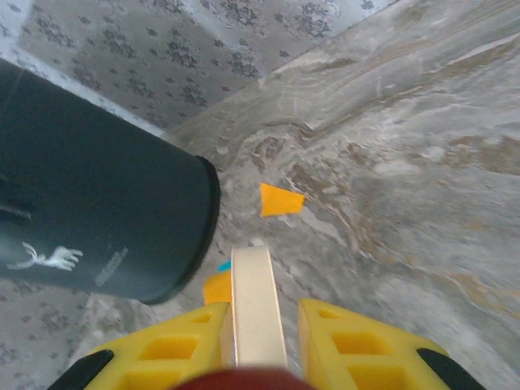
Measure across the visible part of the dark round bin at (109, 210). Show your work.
Actual span ≈ 20.4 cm
Edge pixels: (82, 290), (113, 115)
Span in pixels = √((113 − 82)² + (290 − 115)²) = 178 px
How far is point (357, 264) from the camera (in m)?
0.26
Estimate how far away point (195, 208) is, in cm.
39.7
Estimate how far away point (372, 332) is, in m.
0.07
